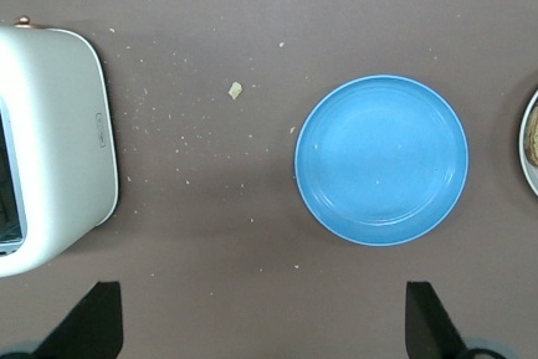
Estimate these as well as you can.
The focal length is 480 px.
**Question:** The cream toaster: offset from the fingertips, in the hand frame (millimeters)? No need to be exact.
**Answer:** Shift 247mm left, 3mm up and 260mm forward.

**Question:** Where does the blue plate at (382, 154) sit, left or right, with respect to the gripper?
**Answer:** Right.

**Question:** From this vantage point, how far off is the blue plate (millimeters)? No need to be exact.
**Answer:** It's 564mm away.

